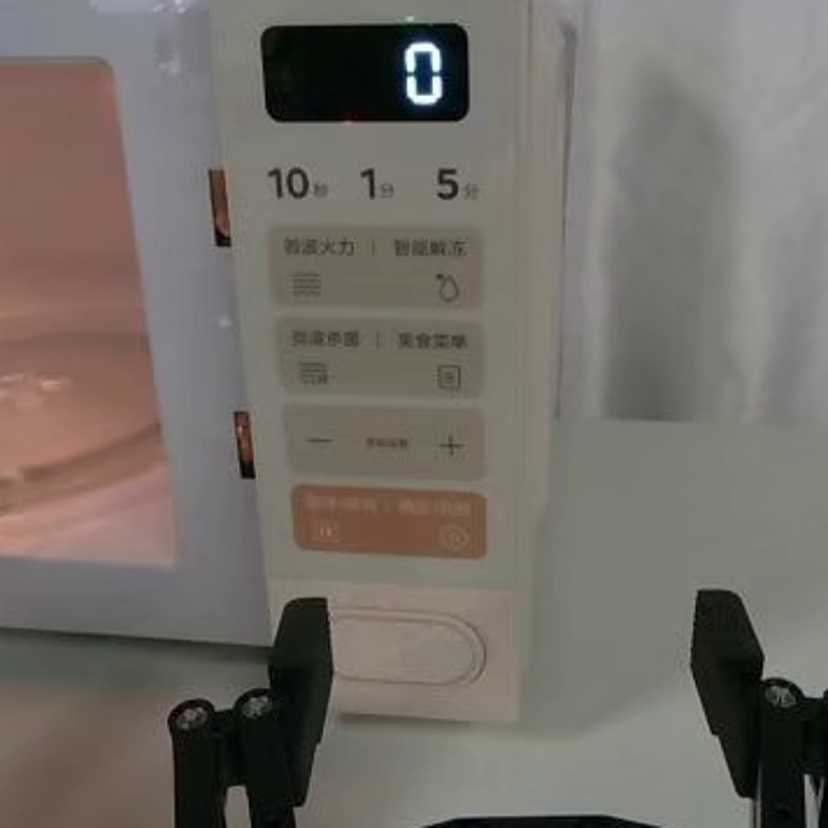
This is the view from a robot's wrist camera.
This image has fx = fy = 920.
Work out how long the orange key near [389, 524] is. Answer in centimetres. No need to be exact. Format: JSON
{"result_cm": 6}
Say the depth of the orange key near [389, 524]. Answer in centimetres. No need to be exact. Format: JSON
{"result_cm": 27}
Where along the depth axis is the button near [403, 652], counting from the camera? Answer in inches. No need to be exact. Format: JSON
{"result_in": 11}
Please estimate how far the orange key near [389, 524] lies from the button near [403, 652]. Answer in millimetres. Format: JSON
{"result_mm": 47}
